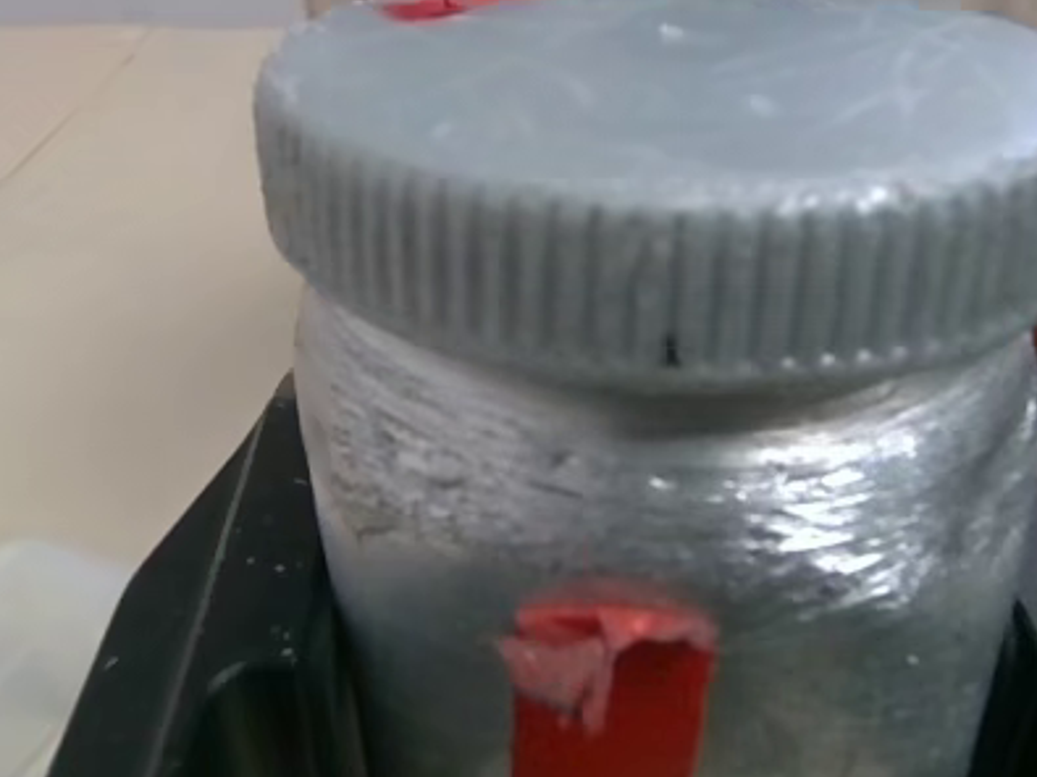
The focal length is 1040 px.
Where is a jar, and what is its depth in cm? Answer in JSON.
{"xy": [741, 421], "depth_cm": 5.4}
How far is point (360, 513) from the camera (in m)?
0.06
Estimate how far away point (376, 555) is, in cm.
6.1
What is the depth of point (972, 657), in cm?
6.0
